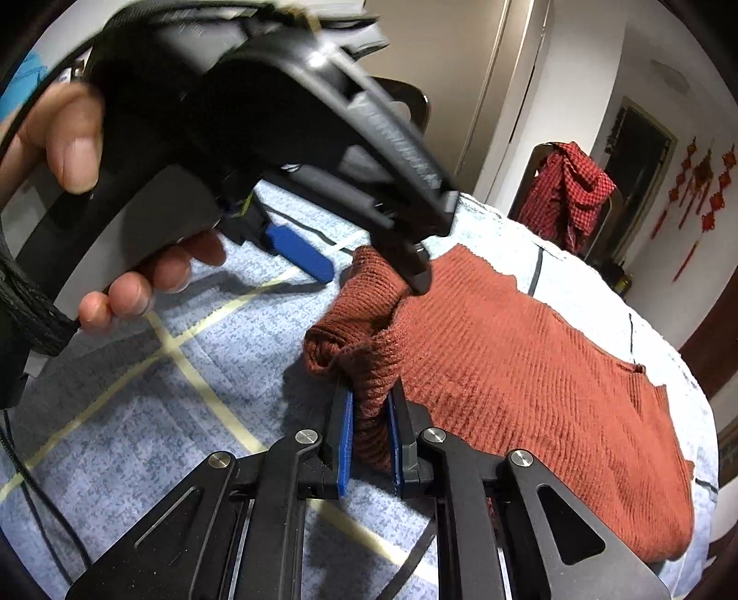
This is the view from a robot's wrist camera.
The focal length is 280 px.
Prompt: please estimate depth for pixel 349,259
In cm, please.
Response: The depth is 22.4 cm.

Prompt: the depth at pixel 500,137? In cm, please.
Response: About 80.3 cm from the camera.

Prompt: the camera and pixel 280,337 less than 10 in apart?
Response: yes

